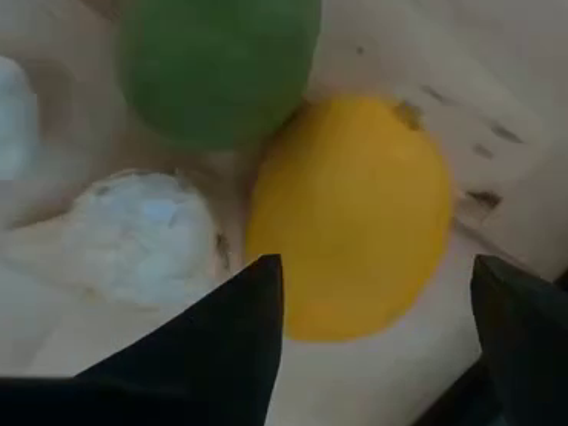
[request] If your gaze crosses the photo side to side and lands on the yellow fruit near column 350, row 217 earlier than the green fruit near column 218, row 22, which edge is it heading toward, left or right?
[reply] left
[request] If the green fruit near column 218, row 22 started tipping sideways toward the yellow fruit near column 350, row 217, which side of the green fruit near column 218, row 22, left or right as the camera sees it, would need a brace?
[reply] right
